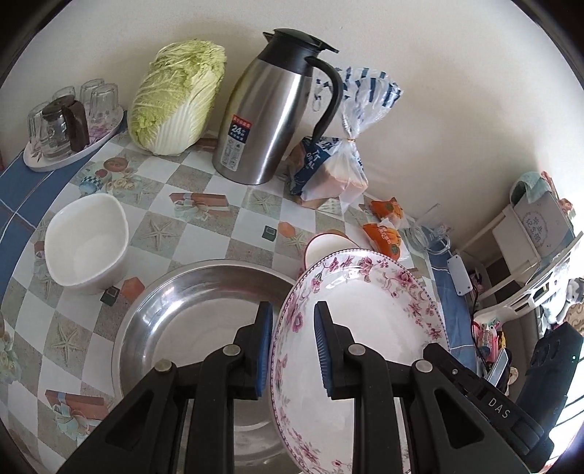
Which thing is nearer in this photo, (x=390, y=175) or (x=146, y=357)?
(x=146, y=357)

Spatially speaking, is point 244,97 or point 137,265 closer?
point 137,265

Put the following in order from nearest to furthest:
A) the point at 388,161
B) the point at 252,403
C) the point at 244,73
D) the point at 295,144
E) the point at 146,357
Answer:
the point at 146,357, the point at 252,403, the point at 244,73, the point at 295,144, the point at 388,161

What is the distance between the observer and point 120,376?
0.383 feet

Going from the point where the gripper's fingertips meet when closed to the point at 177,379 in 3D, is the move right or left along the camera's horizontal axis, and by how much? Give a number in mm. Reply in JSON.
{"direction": "left", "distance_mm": 42}

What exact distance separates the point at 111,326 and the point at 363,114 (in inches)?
17.02

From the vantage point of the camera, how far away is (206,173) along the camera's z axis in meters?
0.352

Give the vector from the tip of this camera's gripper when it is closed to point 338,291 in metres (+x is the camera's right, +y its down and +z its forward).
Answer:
(0.035, -0.005, 0.030)

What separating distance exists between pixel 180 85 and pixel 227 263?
252mm

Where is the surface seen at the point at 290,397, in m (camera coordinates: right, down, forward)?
(0.000, 0.079, 0.101)

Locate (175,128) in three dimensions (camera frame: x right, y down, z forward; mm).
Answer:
(-176, -186, 271)

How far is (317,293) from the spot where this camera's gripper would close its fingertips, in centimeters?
2.5

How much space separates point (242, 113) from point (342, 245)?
0.241m

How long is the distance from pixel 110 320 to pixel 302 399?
217 mm

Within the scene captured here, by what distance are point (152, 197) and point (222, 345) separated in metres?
0.234

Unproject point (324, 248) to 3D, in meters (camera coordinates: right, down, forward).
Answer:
(0.044, -0.002, 0.294)

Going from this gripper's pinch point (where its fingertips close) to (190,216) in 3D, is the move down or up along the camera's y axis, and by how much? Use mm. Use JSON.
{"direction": "up", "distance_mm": 84}

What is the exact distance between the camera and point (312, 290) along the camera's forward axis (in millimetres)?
143

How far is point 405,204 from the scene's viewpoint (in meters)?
0.559

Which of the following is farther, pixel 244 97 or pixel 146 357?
pixel 244 97

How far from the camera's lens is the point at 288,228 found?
1.170 feet

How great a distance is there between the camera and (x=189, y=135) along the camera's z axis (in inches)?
11.70

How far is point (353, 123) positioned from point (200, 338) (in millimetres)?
350

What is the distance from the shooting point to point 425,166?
1.496ft

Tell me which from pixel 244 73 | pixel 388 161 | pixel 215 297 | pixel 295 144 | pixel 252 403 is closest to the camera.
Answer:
pixel 252 403

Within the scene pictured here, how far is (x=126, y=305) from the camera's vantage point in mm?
196

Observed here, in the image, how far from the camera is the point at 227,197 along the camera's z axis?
0.341m
